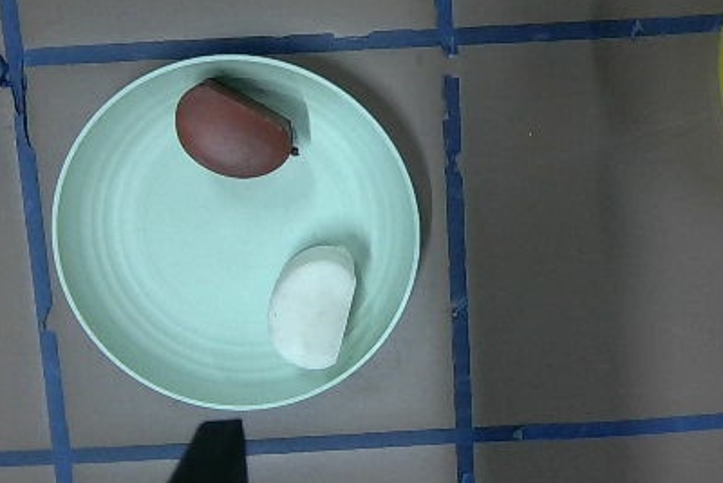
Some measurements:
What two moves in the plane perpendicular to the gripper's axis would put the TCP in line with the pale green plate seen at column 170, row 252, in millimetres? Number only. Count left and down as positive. 166, 45
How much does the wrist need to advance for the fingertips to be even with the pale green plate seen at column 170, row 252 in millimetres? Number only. 320
